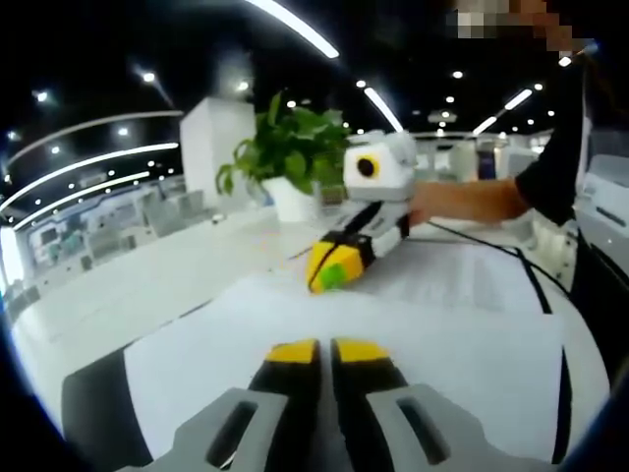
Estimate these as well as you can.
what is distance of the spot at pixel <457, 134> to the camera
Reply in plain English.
The estimated depth of the spot at pixel <457, 134> from the camera is 397.8 cm.
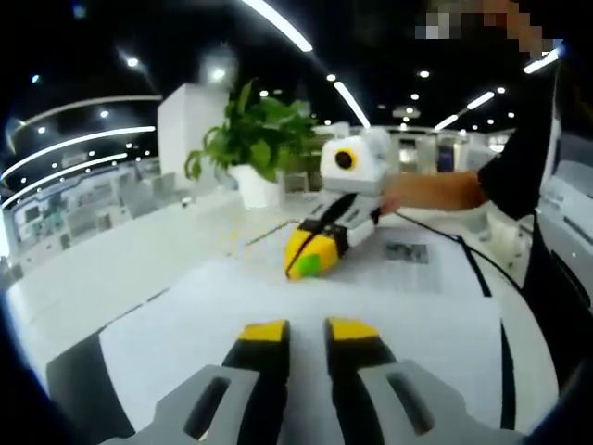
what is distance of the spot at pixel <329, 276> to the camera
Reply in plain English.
The estimated depth of the spot at pixel <329, 276> from the camera is 20.4 cm.
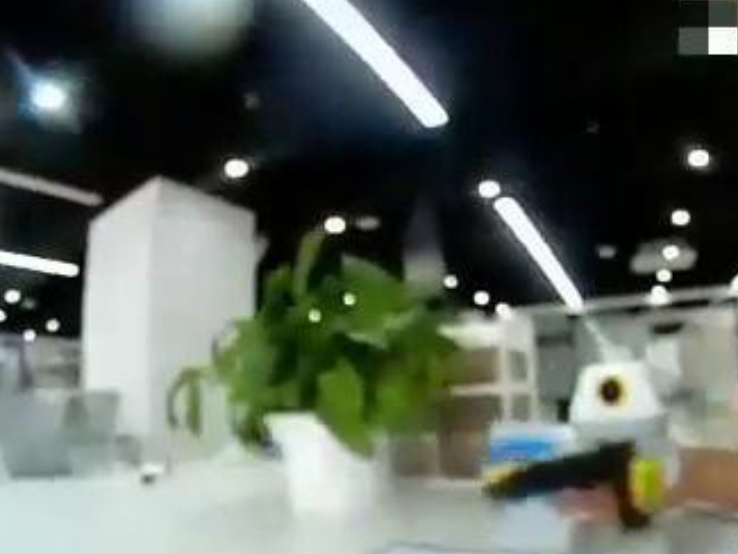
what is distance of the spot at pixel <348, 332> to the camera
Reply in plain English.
The estimated depth of the spot at pixel <348, 332> from the camera is 51.2 cm.
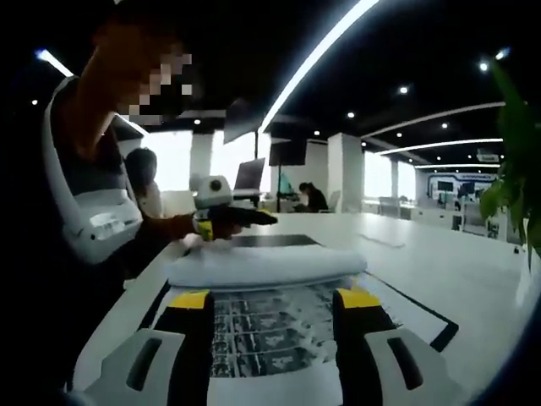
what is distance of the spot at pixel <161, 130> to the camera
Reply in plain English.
The estimated depth of the spot at pixel <161, 130> from the camera is 406.4 cm.
